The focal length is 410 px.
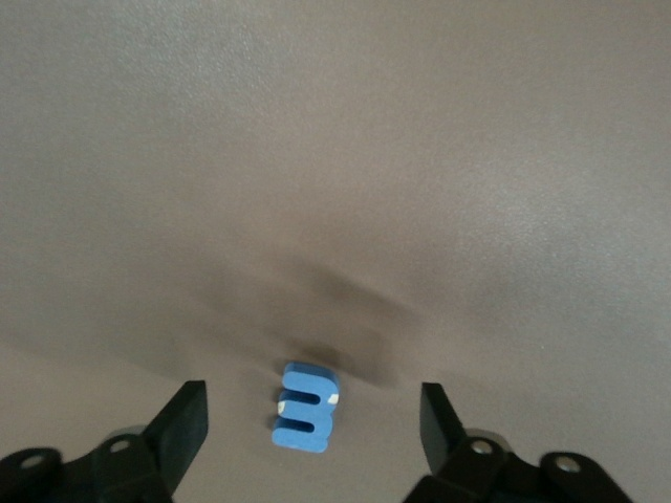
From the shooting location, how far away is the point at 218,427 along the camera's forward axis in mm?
179

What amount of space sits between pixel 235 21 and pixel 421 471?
19.8 cm

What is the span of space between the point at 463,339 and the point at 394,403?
4.1cm

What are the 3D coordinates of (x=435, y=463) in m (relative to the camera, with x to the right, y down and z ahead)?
(0.030, 0.065, 0.126)

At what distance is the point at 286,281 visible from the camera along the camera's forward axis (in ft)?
0.53

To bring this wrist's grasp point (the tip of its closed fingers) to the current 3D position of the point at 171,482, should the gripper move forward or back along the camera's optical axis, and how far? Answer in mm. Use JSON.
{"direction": "back", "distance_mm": 43}

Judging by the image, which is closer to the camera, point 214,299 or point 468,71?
point 468,71

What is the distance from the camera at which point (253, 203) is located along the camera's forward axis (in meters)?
0.15

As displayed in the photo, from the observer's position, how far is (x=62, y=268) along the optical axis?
6.40 inches

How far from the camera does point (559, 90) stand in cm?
14.3

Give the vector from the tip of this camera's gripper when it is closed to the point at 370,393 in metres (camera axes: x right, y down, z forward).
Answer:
(0.024, -0.003, 0.009)

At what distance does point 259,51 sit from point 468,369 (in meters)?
0.15

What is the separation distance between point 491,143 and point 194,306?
13.1 centimetres

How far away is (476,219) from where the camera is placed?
0.15 metres

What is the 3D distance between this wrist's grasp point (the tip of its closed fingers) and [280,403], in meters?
0.01

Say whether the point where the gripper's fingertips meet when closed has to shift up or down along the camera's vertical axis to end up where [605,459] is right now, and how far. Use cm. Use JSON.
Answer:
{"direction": "down", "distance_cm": 2.8}

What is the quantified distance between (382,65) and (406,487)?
0.18m

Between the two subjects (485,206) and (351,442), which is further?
(351,442)

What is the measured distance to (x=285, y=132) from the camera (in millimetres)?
148

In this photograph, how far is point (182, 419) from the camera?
0.13 m

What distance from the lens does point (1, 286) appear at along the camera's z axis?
0.541 ft

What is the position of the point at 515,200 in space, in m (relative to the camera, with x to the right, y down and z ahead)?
(0.067, -0.021, 0.153)

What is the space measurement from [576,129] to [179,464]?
17.7 centimetres

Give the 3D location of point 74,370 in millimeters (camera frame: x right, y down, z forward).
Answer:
(-114, 49, 174)
